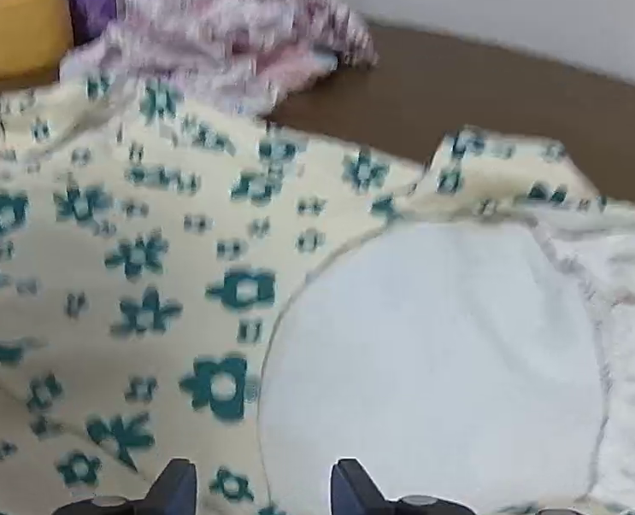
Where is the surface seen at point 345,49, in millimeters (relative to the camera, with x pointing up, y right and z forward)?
(183, 26, 543)

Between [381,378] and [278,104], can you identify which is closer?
[381,378]

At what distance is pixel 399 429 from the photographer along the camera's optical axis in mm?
228

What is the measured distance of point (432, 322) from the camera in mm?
277

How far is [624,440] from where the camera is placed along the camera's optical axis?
220 mm

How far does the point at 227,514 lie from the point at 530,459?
0.364 ft

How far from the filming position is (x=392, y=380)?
0.248 m

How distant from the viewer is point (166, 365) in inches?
9.57

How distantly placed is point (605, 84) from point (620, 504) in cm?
50.6

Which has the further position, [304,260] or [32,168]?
[32,168]

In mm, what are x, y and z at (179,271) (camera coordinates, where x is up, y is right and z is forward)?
(-6, -64, 294)

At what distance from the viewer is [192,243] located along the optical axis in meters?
0.314

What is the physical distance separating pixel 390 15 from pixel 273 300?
1.788 ft

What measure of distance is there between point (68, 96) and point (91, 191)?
10.4 cm

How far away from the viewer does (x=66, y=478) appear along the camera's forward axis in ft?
0.645

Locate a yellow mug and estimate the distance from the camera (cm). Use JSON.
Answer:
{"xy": [8, 26], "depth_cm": 52.9}

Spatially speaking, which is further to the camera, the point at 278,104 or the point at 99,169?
the point at 278,104

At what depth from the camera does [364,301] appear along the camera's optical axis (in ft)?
0.935
